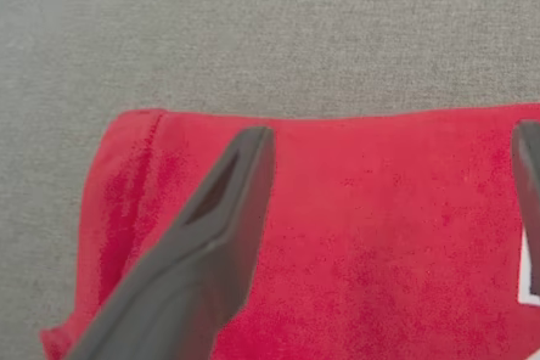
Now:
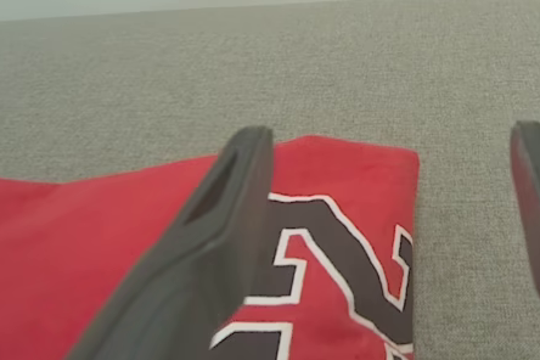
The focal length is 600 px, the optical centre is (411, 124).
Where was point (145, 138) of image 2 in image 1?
[330, 42]
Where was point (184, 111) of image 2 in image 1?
[366, 3]
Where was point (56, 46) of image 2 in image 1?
out of view
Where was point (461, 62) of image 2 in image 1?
out of view
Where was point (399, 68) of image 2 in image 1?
out of view
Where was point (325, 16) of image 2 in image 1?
out of view
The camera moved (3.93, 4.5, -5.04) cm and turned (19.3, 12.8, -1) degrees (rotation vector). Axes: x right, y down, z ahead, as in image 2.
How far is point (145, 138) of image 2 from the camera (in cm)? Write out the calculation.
Match in image 1: (330, 42)
Lens distortion: small
Corrected for the turn = (330, 42) rotated by (-19.3, -12.8, 1) degrees = (184, 246)
Disparity in y = 246 − 138 = 108 px
Pixels from centre = 246 − 124 = 122 px
Depth = (focal length × move down − pixels from centre × move ahead) / disparity = (600 × 4.5 − 122 × (-5.04)) / 108 = (2700 − (-614.88)) / 108 = 3314.88 / 108 = 30.7 cm
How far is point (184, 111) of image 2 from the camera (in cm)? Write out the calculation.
Match in image 1: (366, 3)
Lens distortion: small
Corrected for the turn = (366, 3) rotated by (-19.3, -12.8, 1) degrees = (227, 205)
Disparity in y = 205 − 111 = 94 px
Pixels from centre = 205 − 124 = 81 px
Depth = (focal length × move down − pixels from centre × move ahead) / disparity = (600 × 4.5 − 81 × (-5.04)) / 94 = (2700 − (-408.24)) / 94 = 3108.24 / 94 = 33.1 cm
